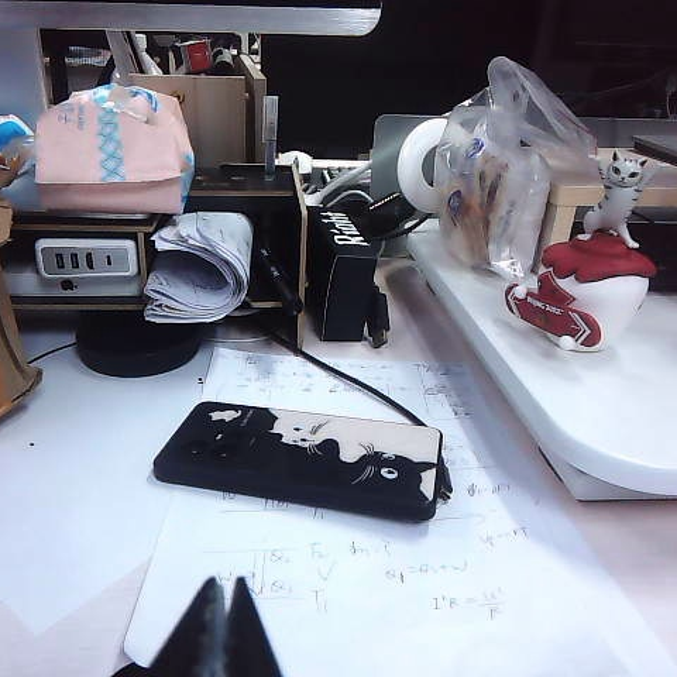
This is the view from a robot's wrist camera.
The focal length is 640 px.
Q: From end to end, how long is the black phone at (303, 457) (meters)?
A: 0.172 meters
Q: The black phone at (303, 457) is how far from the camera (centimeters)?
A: 38.6 centimeters
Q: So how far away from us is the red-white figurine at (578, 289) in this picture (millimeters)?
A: 386 millimeters
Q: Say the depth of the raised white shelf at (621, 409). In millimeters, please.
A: 367 millimeters
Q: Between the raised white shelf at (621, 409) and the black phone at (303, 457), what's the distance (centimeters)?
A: 18.4 centimeters
